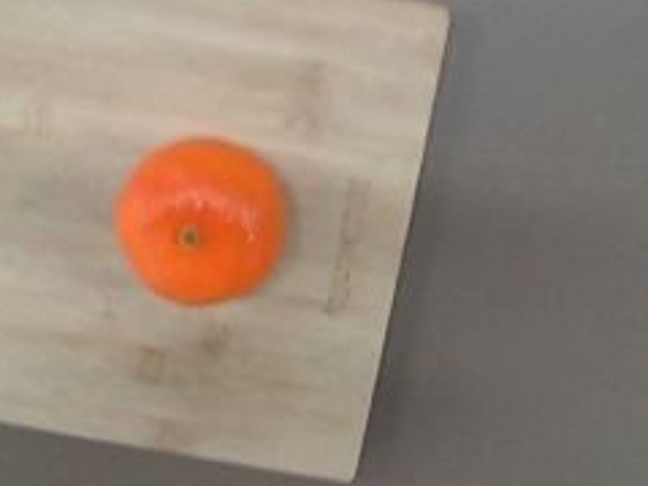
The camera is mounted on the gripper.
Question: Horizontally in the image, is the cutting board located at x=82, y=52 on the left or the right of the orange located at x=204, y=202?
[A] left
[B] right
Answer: A

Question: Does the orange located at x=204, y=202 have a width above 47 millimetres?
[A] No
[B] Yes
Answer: B

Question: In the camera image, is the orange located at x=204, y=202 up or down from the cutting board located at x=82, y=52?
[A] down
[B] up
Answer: A

